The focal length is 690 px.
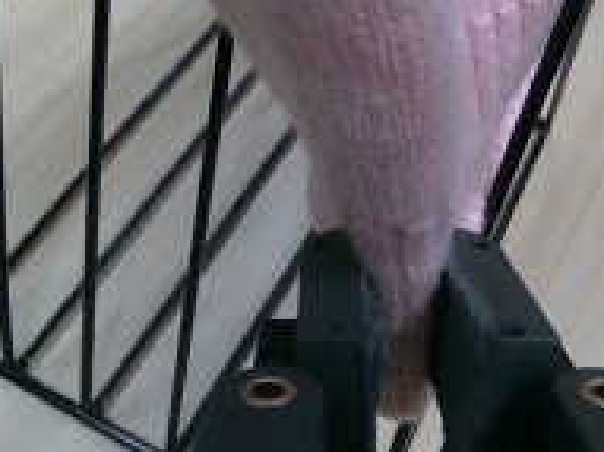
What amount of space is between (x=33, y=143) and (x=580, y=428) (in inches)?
10.94

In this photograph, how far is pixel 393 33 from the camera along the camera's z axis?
7.0 cm

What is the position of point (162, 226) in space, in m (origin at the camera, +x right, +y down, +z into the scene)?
(-0.054, 0.000, 0.271)

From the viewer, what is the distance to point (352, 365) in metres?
0.08

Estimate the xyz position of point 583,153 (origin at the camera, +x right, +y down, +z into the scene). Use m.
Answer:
(0.118, -0.031, 0.283)

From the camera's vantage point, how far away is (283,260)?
260 millimetres

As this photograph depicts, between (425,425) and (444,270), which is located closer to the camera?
(444,270)

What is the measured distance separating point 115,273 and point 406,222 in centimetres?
19.3

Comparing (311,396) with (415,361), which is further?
(415,361)

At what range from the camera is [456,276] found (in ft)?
0.30

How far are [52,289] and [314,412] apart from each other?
212 mm

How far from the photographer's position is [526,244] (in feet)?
0.85

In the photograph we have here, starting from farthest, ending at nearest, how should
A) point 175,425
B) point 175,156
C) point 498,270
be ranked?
1. point 175,156
2. point 175,425
3. point 498,270

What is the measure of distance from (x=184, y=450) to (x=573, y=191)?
7.03 inches

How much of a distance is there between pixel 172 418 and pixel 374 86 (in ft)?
0.54

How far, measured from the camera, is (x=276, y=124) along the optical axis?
298 mm

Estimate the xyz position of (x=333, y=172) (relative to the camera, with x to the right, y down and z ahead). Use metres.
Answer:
(0.004, -0.007, 0.084)

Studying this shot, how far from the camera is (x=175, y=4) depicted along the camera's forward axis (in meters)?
0.34

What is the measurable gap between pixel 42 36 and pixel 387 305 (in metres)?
0.29

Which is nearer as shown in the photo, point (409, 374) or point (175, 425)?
point (409, 374)

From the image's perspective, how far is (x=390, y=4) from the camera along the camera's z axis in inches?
2.69

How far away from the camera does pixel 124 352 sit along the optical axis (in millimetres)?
242

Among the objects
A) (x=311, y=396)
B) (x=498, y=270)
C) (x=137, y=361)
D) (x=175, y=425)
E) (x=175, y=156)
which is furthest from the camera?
(x=175, y=156)
